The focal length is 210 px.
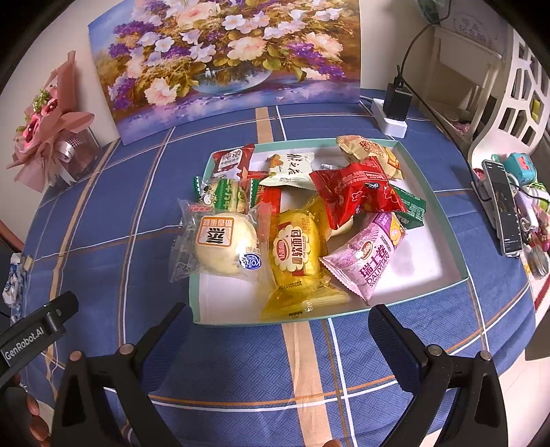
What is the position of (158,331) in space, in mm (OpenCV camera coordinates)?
(-51, 38, 74)

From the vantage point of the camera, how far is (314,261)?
0.580ft

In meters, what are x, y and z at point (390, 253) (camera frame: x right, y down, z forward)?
(0.107, 0.011, 0.182)

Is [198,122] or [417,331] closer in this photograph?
[417,331]

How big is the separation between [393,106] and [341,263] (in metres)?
0.324

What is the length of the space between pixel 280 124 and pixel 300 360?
1.227 ft

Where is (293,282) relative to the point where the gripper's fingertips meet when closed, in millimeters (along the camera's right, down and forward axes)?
(11, -5, 37)

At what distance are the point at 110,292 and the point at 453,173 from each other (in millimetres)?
594

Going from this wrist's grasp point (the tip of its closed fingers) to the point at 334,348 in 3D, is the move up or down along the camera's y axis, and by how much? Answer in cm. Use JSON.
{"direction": "down", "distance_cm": 6.3}

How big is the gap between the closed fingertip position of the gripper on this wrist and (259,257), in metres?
0.054

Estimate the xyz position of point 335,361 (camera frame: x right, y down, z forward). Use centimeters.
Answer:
(5.3, 11.1, 16.9)

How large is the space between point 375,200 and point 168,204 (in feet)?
0.889

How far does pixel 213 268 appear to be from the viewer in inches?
6.81

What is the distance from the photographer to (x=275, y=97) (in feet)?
1.247

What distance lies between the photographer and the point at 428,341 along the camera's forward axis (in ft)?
0.538

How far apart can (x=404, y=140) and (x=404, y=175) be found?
137 mm

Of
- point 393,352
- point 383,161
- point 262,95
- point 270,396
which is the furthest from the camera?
point 262,95

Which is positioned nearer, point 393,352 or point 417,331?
point 393,352

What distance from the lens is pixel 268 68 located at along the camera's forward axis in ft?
1.066

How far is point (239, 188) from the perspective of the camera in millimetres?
222

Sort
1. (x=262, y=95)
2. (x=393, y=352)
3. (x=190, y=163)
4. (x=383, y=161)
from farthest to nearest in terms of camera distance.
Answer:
(x=262, y=95) > (x=190, y=163) > (x=383, y=161) > (x=393, y=352)

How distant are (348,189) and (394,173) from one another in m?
0.145

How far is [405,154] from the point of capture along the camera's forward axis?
260 millimetres

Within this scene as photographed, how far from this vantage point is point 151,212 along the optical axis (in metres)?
0.274

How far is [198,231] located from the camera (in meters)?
0.169

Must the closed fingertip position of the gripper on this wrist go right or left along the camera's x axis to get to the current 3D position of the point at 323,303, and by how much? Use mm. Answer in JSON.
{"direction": "right", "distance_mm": 38}

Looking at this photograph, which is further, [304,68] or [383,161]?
[304,68]
